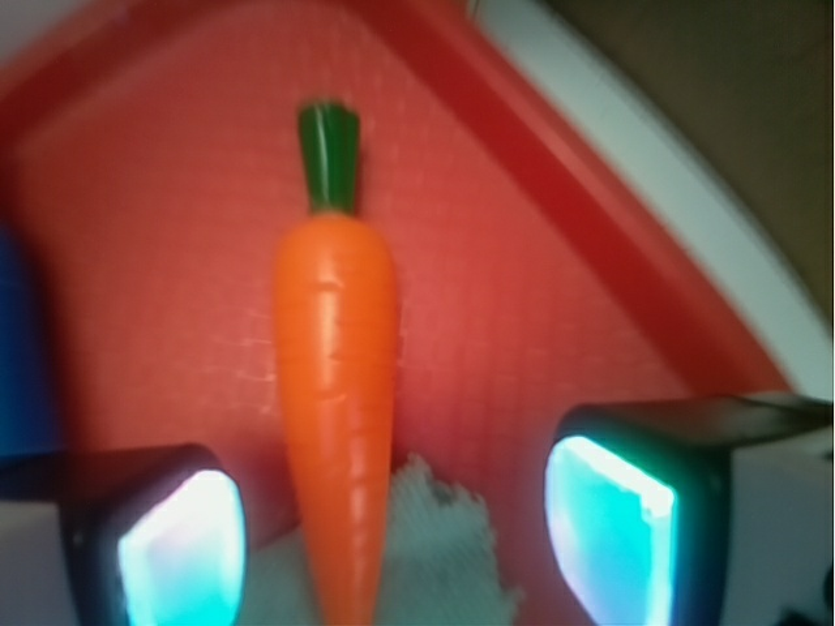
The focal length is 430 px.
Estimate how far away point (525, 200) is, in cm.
13.0
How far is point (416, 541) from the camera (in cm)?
10.5
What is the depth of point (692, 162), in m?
0.142
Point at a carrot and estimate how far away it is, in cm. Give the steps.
Location: (335, 391)
Edge pixels: (277, 362), (395, 362)
Size in pixels = 395 - 277 = 118 px
True size ≈ 2.9 cm
Distance from the camera = focal length × true size / size in pixels = 430 × 2.9 / 118 = 10.6 cm
